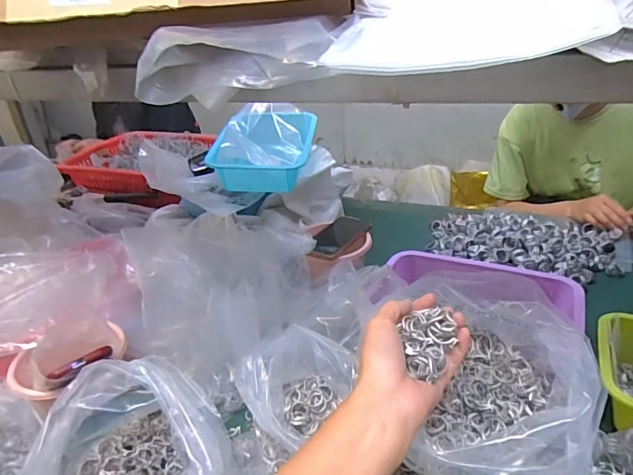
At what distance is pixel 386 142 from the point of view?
2.09 metres

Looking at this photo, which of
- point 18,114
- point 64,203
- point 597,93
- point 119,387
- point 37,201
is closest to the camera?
point 597,93

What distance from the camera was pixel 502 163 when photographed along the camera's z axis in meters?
1.19

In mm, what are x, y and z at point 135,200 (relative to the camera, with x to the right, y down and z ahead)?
(-446, -91, 1112)

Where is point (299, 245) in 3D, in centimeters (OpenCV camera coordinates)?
(-2.7, 1.3, 72.4)

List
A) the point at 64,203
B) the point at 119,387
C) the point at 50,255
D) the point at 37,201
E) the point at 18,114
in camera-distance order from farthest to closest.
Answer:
the point at 18,114 > the point at 64,203 > the point at 37,201 > the point at 50,255 > the point at 119,387

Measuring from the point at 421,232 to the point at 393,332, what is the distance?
2.331ft

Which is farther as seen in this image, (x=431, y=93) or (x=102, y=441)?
(x=102, y=441)

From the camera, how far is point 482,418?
1.342ft

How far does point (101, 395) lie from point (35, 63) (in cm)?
34.4

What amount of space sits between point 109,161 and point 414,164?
1.31 meters

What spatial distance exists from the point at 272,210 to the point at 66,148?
0.98 metres

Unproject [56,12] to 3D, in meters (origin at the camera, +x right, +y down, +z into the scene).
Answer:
(-0.191, -0.165, 0.331)

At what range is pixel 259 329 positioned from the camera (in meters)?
0.63

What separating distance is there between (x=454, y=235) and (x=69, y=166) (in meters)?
1.02

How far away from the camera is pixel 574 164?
1.09 m

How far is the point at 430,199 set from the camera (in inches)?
75.02

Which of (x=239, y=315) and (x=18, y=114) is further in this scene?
(x=18, y=114)

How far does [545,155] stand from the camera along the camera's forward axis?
1141mm

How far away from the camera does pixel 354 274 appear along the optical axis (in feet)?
2.32

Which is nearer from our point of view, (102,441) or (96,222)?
(102,441)

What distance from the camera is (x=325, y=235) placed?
3.297ft

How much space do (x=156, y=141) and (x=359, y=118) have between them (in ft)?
3.60
